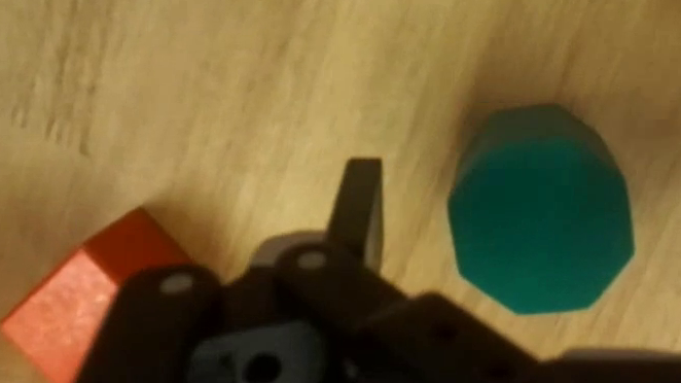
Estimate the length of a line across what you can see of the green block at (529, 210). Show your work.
Actual span: about 3.6 cm
Endpoints: (448, 221), (629, 198)
Span in pixels = sqrt((629 - 448)^2 + (221 - 198)^2) = 182 px
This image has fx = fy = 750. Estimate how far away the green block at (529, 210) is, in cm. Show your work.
Distance from the camera = focal length * actual span / span in pixels = 750 * 3.6 / 182 = 14.8 cm
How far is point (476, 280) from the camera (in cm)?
15.5
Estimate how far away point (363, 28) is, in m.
0.188
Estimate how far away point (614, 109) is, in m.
0.186
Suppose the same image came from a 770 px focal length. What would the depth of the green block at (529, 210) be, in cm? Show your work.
Distance from the camera = focal length * actual span / span in pixels = 770 * 3.6 / 182 = 15.2 cm
